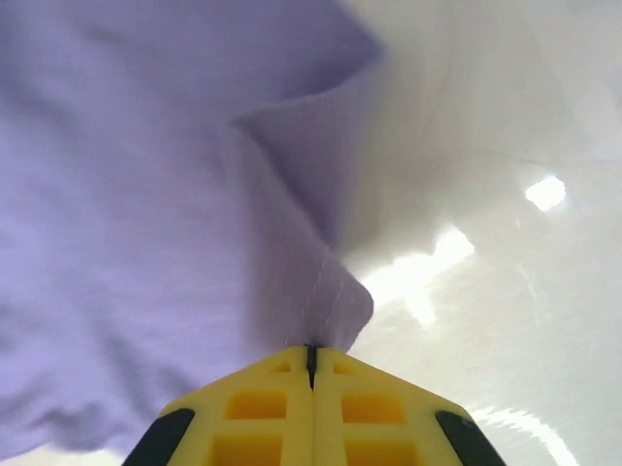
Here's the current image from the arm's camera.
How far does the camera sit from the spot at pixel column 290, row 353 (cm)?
8.6 centimetres
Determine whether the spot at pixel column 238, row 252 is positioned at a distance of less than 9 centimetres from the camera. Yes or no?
No
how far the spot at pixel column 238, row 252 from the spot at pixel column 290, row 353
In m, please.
0.049 metres
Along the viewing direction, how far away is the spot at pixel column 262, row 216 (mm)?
118 millimetres
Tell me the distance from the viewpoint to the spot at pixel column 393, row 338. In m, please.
0.129 metres
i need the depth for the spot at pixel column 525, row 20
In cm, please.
9.1 centimetres
